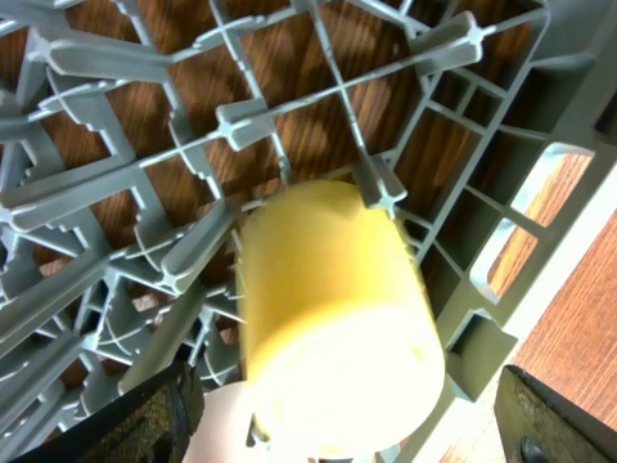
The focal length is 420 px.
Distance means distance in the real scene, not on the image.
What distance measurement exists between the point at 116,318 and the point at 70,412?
7.7 cm

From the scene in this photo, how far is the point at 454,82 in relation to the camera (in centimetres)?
19.9

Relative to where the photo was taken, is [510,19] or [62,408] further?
[62,408]

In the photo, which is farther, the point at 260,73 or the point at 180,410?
the point at 260,73

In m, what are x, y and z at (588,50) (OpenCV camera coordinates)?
(0.107, -0.069, 0.150)

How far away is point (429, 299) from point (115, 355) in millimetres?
174

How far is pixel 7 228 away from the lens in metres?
0.224

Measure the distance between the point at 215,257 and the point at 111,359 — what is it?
8.7 cm

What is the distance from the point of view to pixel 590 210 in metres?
0.120

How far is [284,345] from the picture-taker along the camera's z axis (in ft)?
0.389

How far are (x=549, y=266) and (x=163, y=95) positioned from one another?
0.615ft

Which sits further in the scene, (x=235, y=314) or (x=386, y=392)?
(x=235, y=314)

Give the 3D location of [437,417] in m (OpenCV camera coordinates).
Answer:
(0.048, 0.069, 0.151)

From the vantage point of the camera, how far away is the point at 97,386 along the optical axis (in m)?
0.242

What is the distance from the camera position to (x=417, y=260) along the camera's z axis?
217mm

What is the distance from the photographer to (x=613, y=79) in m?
0.132

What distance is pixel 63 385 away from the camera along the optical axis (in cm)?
26.6

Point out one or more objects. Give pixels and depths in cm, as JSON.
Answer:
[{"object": "rack", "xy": [93, 129], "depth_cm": 20.0}]
